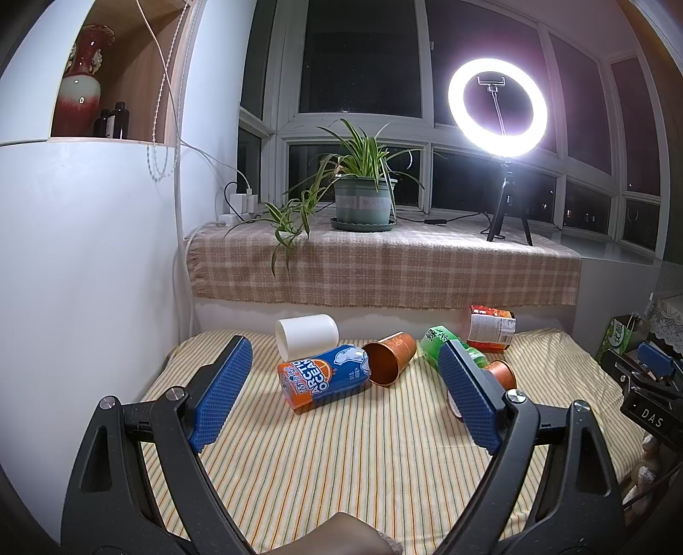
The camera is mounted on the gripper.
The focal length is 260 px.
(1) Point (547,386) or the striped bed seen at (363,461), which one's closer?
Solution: The striped bed seen at (363,461).
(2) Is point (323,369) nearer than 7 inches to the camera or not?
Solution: Nope.
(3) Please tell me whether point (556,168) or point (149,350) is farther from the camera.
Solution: Point (556,168).
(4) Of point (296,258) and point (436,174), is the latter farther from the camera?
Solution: Yep.
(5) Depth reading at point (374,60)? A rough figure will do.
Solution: About 38 inches.
